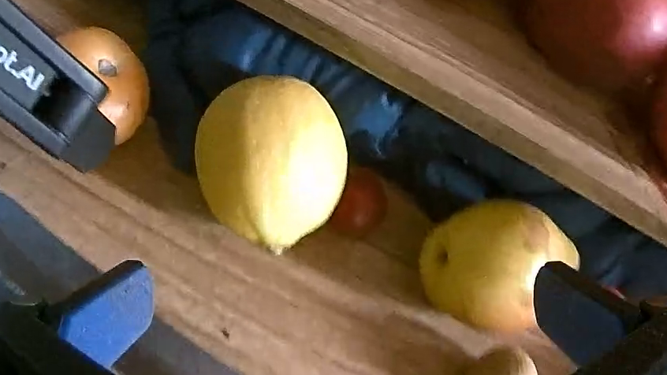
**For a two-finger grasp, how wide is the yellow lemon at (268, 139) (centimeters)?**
5.4 cm

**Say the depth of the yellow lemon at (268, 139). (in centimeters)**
19.6 cm

